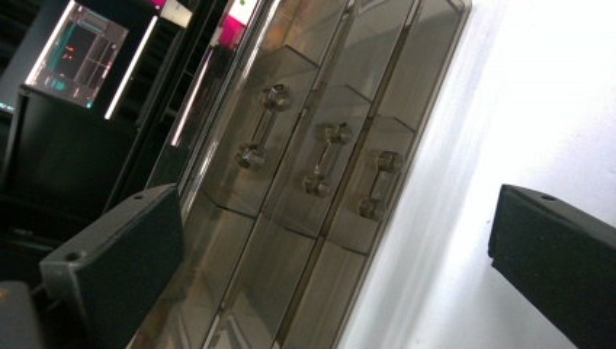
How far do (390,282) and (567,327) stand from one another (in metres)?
0.092

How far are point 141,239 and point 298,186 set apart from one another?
81mm

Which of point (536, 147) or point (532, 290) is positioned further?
point (536, 147)

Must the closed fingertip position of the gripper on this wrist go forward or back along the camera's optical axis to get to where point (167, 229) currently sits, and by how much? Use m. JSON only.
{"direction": "back", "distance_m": 0.033}

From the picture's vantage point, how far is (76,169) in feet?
3.858

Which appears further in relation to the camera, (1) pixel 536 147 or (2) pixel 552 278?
(1) pixel 536 147

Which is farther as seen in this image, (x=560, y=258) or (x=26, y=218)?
(x=26, y=218)

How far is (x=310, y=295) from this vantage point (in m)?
0.155

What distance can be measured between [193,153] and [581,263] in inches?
4.62

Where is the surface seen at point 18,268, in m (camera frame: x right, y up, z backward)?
(-0.871, -0.281, -0.941)

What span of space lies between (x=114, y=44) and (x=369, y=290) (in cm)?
150.5

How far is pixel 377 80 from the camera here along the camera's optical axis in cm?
15.4

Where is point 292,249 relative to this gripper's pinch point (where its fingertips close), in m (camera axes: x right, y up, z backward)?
(-0.017, -0.027, -0.033)

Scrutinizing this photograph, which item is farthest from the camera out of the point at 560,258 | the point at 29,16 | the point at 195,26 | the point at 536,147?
the point at 29,16

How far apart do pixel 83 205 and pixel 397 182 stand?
1411 millimetres

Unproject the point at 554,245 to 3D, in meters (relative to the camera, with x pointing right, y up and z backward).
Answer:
(0.056, -0.016, -0.071)

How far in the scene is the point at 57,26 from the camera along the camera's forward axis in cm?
119.0

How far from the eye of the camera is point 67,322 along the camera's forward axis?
0.180 feet

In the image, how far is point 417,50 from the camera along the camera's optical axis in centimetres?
16.3

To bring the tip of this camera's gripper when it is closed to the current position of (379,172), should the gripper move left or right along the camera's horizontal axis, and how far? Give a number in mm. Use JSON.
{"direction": "right", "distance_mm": 27}

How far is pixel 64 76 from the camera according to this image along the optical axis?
3.968 feet

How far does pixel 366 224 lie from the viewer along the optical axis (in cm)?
16.5

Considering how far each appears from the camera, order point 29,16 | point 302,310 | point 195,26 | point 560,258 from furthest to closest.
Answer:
point 29,16
point 195,26
point 302,310
point 560,258

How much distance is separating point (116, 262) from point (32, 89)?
4.538 ft

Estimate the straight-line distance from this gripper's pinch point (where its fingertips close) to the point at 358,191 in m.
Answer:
0.047

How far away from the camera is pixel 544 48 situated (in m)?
0.137

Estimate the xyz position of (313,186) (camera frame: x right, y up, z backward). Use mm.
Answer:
(2, -5, -138)
